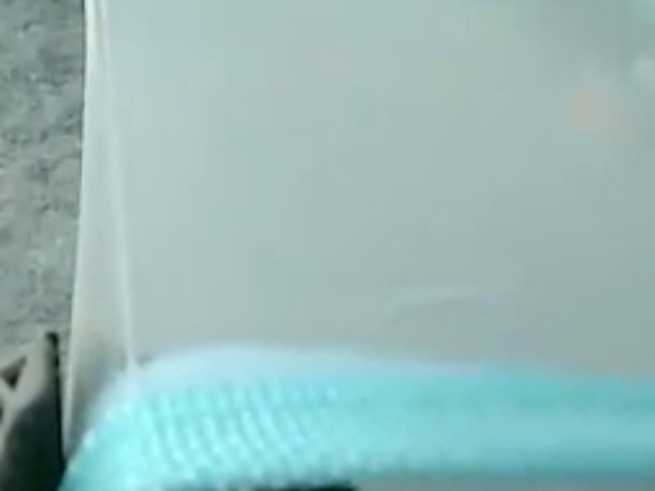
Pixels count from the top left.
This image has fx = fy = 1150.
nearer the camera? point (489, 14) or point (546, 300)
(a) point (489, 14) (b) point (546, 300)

b

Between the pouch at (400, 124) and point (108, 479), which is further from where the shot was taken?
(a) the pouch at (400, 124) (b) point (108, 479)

a

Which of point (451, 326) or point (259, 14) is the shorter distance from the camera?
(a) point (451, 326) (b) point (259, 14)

a

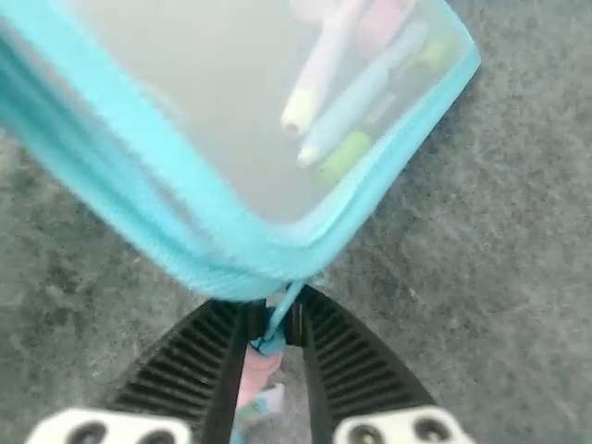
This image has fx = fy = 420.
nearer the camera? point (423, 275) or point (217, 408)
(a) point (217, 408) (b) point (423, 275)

a

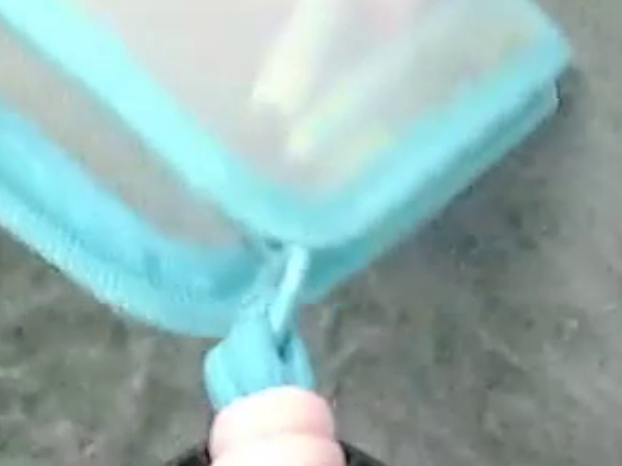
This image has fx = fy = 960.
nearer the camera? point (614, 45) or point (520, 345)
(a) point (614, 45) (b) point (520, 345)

b

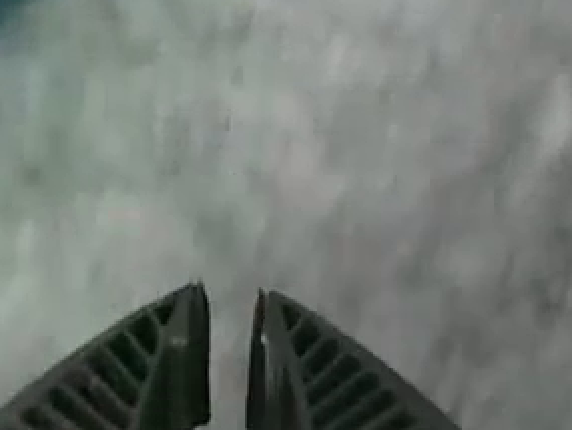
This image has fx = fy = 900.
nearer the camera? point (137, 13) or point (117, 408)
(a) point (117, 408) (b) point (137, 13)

a

